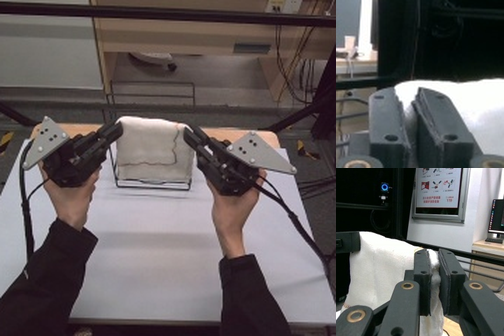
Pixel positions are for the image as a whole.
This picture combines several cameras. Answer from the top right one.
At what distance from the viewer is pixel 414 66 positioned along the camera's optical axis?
4.951 feet

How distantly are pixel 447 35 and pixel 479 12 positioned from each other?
206 mm

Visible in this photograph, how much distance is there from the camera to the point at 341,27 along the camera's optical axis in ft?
16.973

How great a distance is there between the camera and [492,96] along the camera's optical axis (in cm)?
16.3

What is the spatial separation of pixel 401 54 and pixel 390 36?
101 mm

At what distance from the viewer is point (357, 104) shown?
1.734 m

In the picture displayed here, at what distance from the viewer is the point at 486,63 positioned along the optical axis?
1464 millimetres

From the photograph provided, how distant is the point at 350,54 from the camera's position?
5.806 ft

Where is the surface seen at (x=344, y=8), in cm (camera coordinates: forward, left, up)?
(514.0, 121.8, 121.0)

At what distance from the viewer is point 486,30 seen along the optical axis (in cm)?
144.1

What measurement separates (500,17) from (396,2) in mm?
441

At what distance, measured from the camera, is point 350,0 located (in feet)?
17.020

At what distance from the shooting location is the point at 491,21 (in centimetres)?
142.1

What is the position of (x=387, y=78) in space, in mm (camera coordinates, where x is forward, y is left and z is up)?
(1457, 148, 23)

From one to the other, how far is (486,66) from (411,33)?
1.173 ft

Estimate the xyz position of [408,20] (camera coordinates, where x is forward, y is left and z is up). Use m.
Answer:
(1.486, 0.056, 0.285)
